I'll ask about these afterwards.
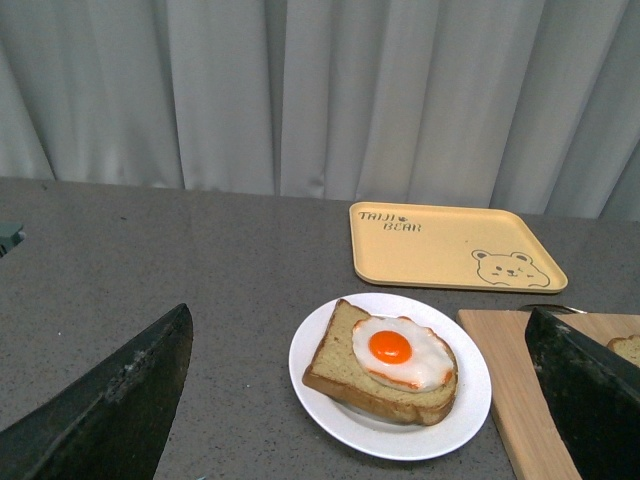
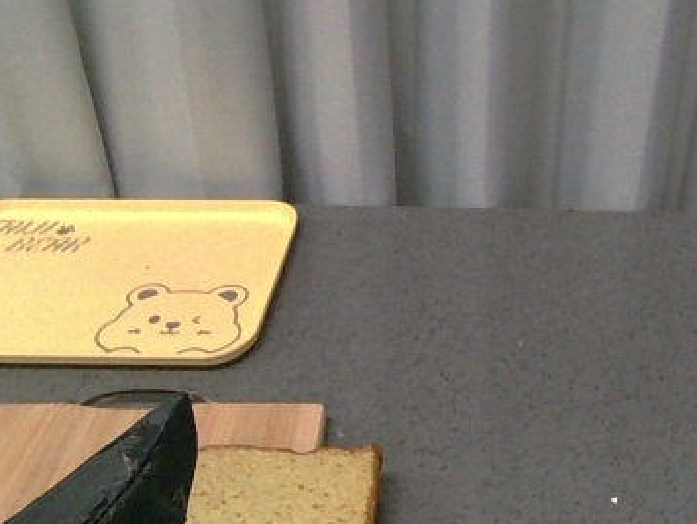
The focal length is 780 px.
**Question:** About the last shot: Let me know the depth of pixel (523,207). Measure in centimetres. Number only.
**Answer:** 77.1

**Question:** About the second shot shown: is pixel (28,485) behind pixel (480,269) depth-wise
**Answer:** no

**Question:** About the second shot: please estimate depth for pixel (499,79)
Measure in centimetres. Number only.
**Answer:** 68.2

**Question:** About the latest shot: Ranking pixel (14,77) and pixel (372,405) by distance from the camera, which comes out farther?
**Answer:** pixel (14,77)

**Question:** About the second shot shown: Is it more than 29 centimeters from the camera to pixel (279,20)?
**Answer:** yes

